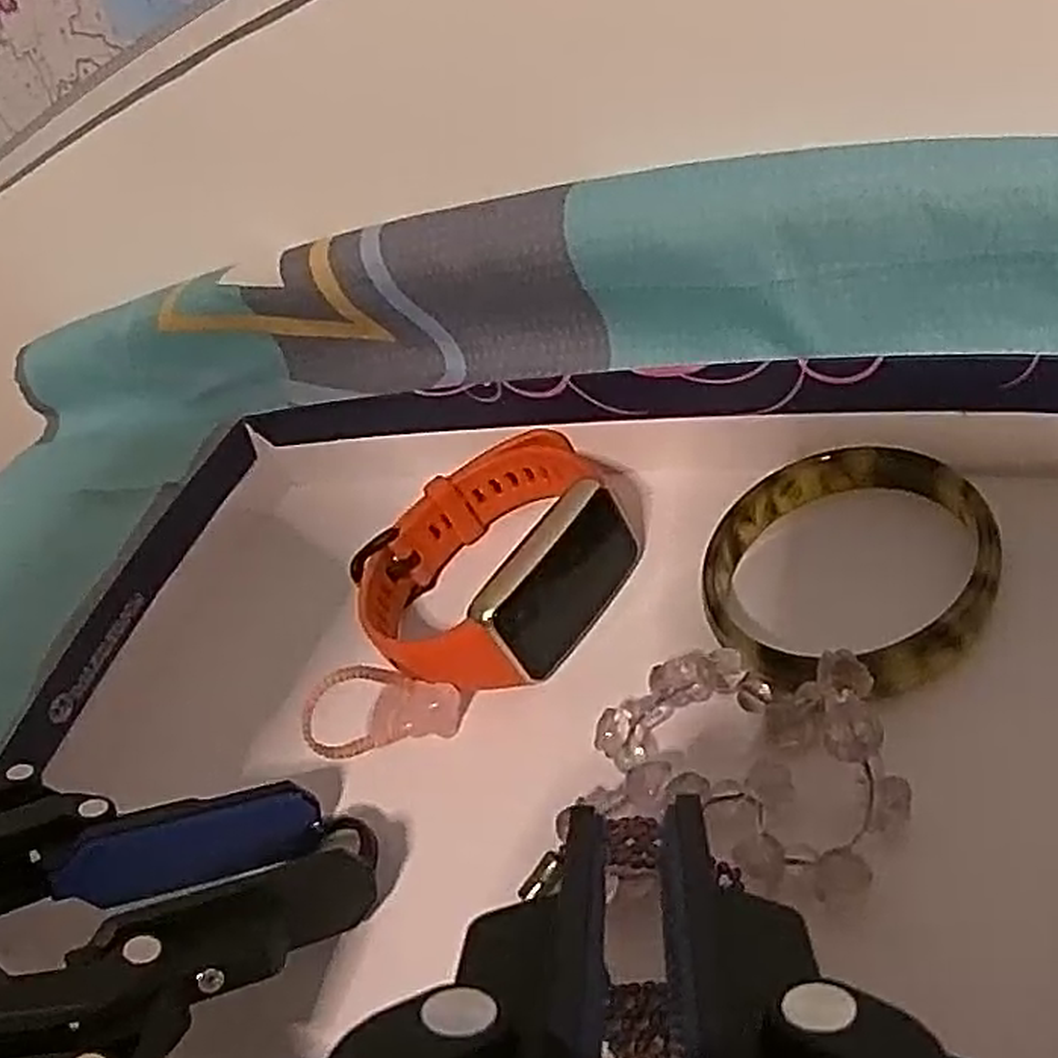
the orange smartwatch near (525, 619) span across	6.2cm.
